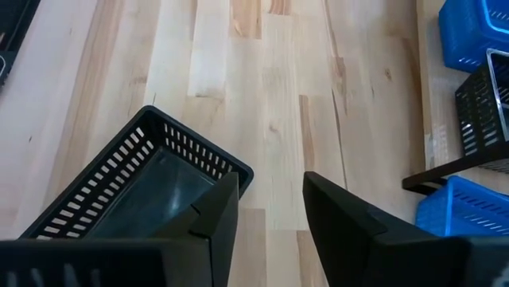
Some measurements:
The lateral shift required before the jaws line up with the blue basket @ (465, 210) is 19.9 cm right.
The lateral shift required before the jaws line up with the black basket @ (483, 92) is 20.0 cm right.
The black basket @ (483, 92) lies at roughly 23.5 cm from the camera.
